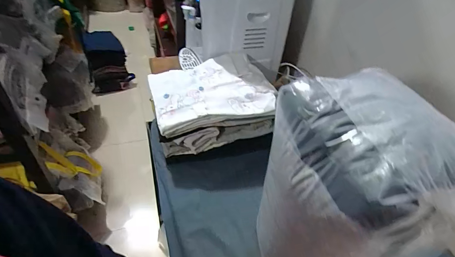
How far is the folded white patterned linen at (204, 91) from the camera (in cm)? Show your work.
Opposite edges: (155, 116), (276, 90)
Real size ≈ 35.8 cm
Size in pixels = √((276 - 155)² + (116 - 90)²) = 124 px
Focal length ≈ 280 px
Depth = focal length × real size / size in pixels = 280 × 35.8 / 124 = 80.8 cm
